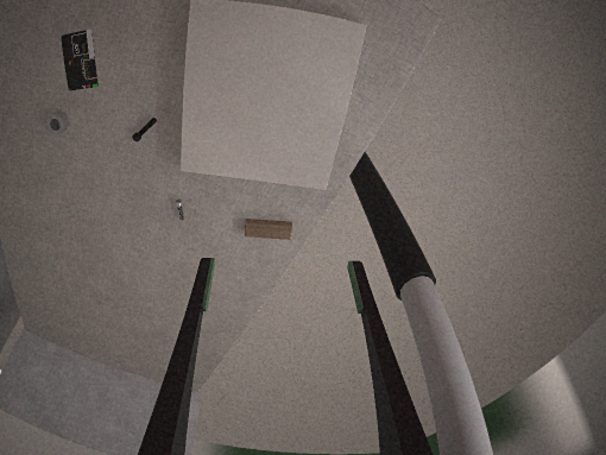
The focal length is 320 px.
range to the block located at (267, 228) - 50.0 centimeters
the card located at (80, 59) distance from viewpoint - 31.4 centimeters
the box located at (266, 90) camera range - 35.6 centimeters
